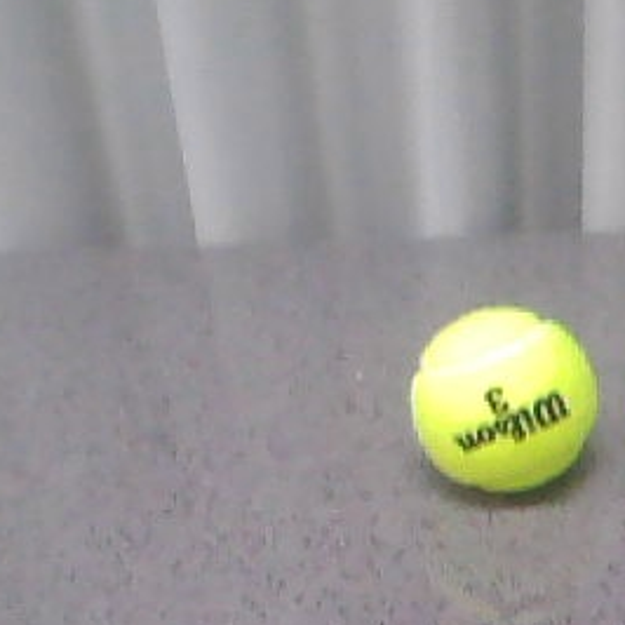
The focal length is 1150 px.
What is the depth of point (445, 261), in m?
0.622
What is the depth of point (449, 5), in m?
0.579
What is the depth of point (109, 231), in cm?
65.9
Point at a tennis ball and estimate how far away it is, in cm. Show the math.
Pixel: (506, 384)
Edges: (467, 486), (538, 314)
Apparent size = sqrt((538 - 467)**2 + (486 - 314)**2) = 186 px
Physical size ~ 6.4 cm
Depth = focal length * physical size / apparent size = 1150 * 6.4 / 186 = 39.6 cm
